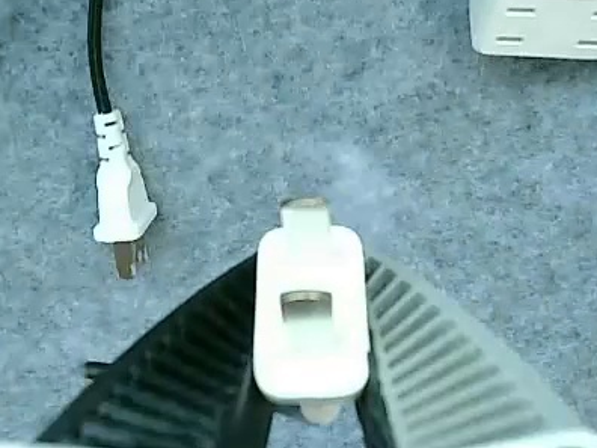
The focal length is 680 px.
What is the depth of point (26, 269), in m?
0.23
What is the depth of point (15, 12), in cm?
19.5
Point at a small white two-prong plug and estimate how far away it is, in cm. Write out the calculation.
Pixel: (127, 211)
Endpoints: (125, 128), (125, 276)
Apparent size = 276 − 128 = 148 px
Actual size ≈ 4.6 cm
Depth = focal length × actual size ÷ apparent size = 680 × 4.6 ÷ 148 = 21.1 cm
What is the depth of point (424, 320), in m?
0.10
